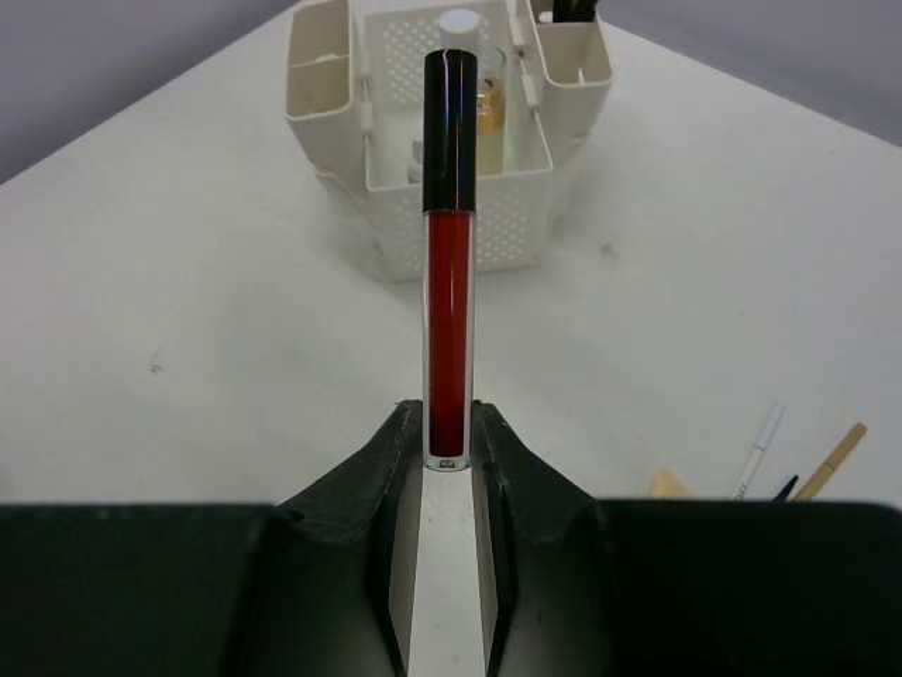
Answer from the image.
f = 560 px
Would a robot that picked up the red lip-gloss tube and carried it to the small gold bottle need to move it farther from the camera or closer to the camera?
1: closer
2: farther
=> 2
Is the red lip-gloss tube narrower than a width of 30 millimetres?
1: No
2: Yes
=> 2
